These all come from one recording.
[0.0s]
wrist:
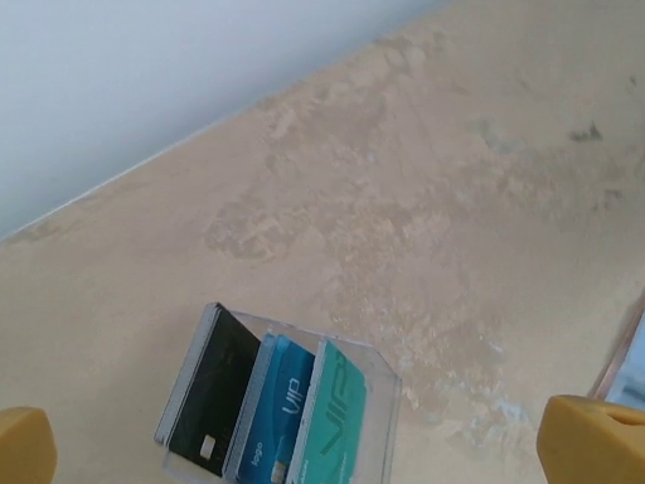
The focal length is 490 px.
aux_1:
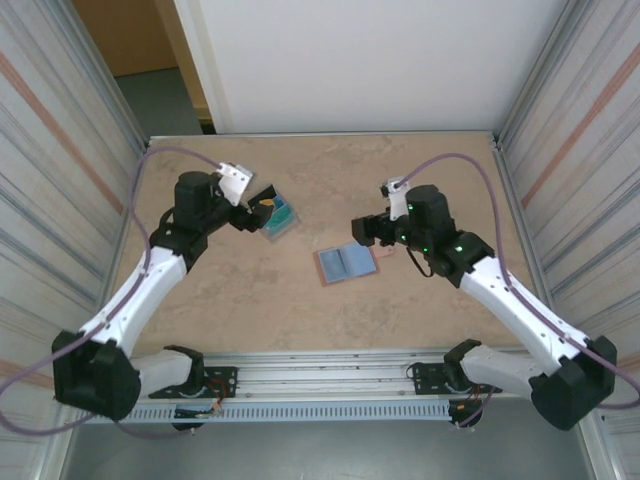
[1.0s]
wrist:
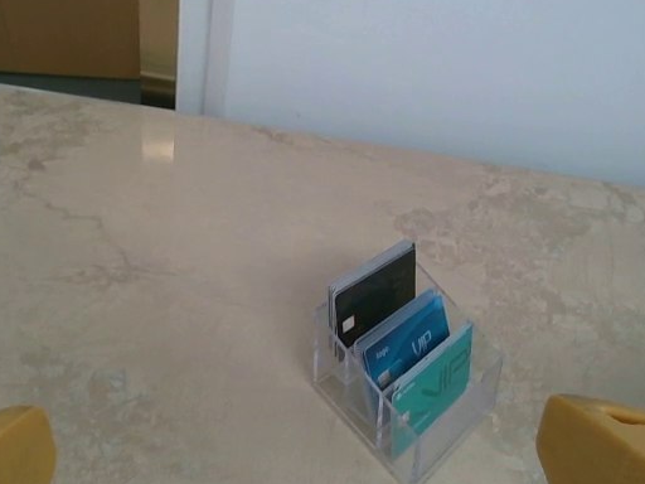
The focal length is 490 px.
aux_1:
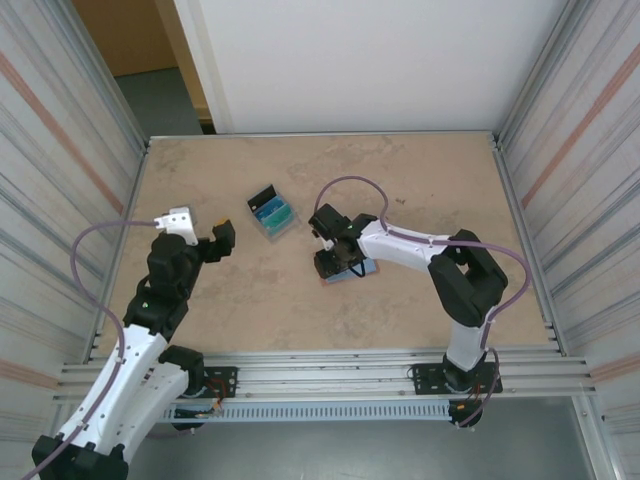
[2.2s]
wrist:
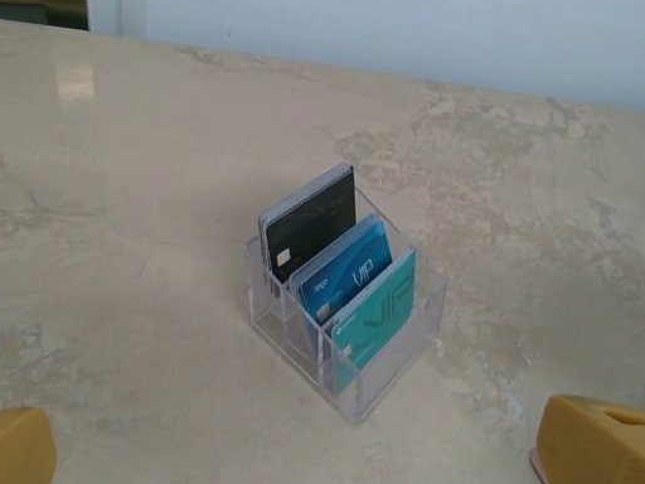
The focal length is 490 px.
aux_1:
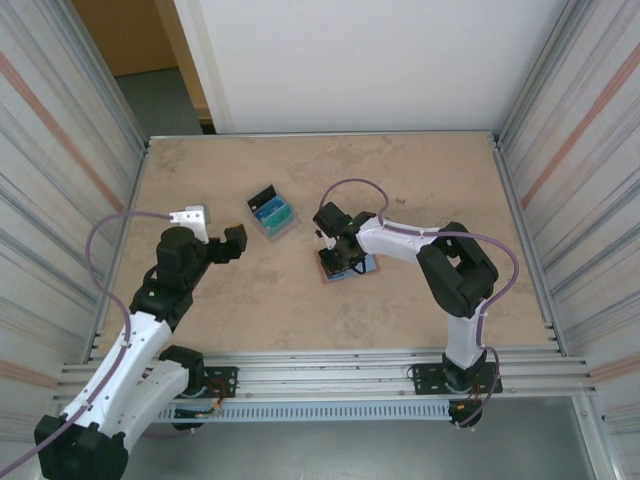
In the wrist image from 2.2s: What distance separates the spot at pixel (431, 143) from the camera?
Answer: about 20.6 inches
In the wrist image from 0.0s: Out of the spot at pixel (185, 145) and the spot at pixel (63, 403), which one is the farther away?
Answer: the spot at pixel (185, 145)
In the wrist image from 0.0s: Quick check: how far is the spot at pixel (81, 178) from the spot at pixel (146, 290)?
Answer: about 9.1 inches
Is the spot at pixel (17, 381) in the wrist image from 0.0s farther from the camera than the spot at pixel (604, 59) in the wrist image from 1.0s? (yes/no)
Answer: no
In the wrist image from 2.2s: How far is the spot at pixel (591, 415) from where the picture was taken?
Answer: about 3.3 inches
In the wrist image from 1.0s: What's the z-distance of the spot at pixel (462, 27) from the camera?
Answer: about 23.2 inches
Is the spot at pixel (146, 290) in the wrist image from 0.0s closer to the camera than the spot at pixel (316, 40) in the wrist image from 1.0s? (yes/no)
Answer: yes
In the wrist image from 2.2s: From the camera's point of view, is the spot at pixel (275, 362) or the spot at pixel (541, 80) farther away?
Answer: the spot at pixel (541, 80)
